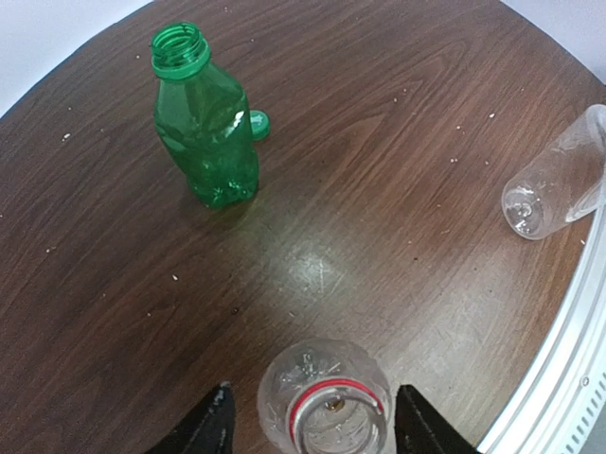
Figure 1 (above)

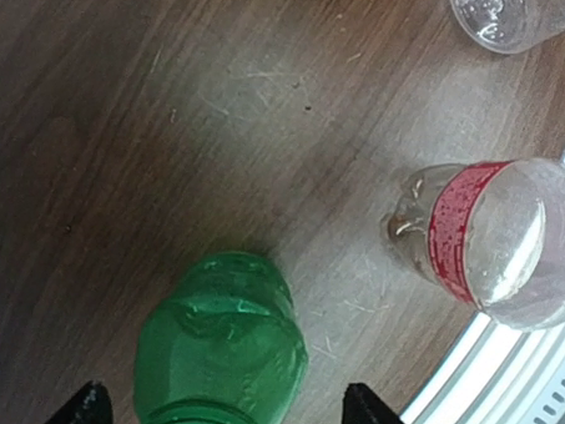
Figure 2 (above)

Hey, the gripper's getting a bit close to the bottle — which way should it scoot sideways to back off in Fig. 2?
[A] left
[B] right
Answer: A
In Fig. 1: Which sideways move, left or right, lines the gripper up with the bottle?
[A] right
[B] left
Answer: B
